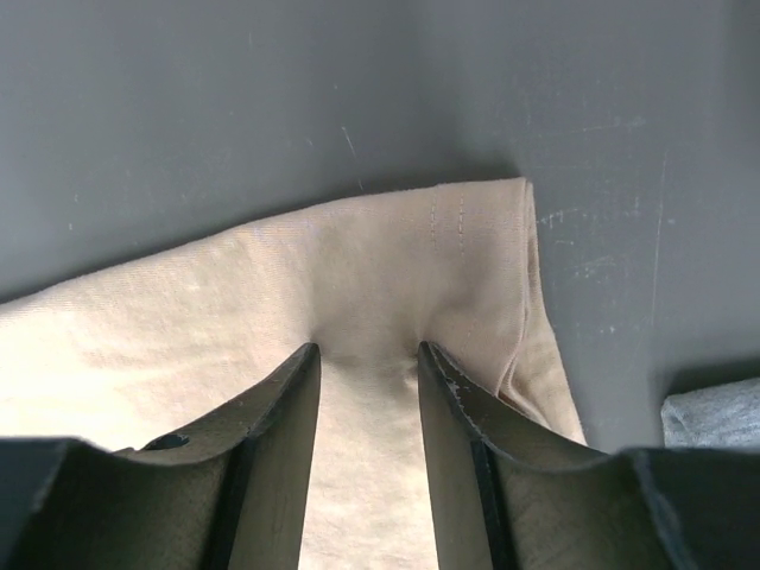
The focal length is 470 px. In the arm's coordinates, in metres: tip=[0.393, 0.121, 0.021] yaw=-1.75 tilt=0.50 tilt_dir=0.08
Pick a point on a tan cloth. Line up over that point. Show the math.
Tan cloth: at (127, 350)
Going straight down, the gripper lands at: (370, 345)
Offset right in the image ≈ -0.089 m
Offset up in the image ≈ -0.009 m
Image right, in the arm's axes = (cos(yaw), sin(yaw)) = (cos(-1.75), sin(-1.75)) = (-0.178, -0.984)
Image up, in the arm's axes = (-sin(yaw), cos(yaw)) = (0.984, -0.178)
Move = offset right × image right + offset up × image up = -0.089 × (-0.178, -0.984) + (-0.009) × (0.984, -0.178) = (0.007, 0.089) m
Goal = tip + move = (0.393, 0.121) + (0.007, 0.089) = (0.400, 0.210) m
Distance to move = √(0.007² + 0.089²) = 0.089 m
Lined up already (within 0.02 m)? 0.089 ≥ 0.02, so no
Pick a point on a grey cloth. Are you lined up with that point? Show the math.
Grey cloth: at (719, 416)
Going straight down, the gripper lands at: (370, 345)
Offset right in the image ≈ 0.103 m
Offset up in the image ≈ -0.007 m
Image right, in the arm's axes = (cos(yaw), sin(yaw)) = (cos(-1.75), sin(-1.75)) = (-0.178, -0.984)
Image up, in the arm's axes = (-sin(yaw), cos(yaw)) = (0.984, -0.178)
Move = offset right × image right + offset up × image up = 0.103 × (-0.178, -0.984) + (-0.007) × (0.984, -0.178) = (-0.025, -0.100) m
Goal = tip + move = (0.393, 0.121) + (-0.025, -0.100) = (0.368, 0.021) m
Distance to move = √((-0.025)² + (-0.100)²) = 0.103 m
Lined up (within 0.02 m)? 0.103 ≥ 0.02, so no
